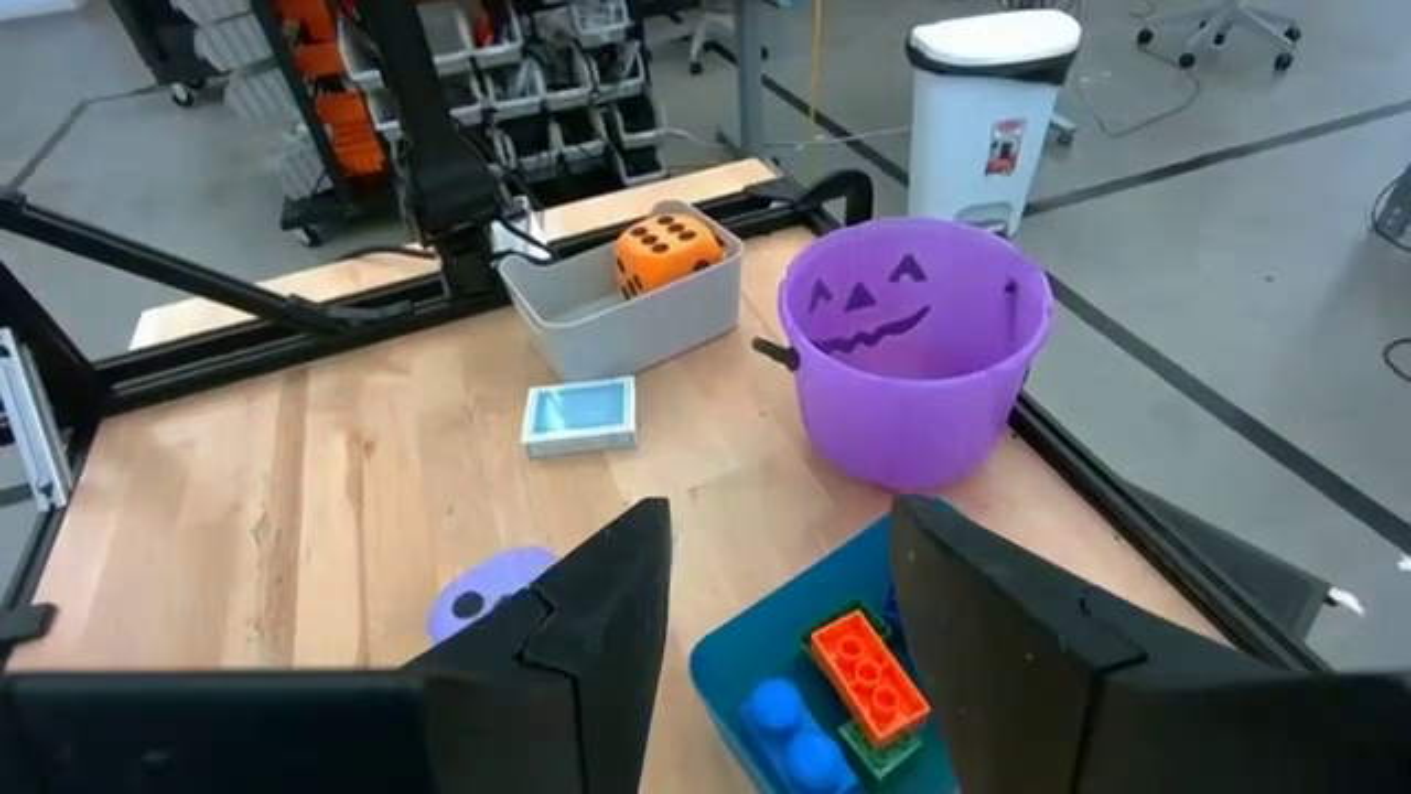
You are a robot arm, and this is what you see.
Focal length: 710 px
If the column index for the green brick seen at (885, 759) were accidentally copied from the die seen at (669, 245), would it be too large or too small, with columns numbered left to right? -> Too small.
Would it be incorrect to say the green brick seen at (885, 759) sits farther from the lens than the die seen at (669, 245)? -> Yes.
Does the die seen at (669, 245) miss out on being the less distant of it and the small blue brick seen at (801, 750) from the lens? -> Yes.
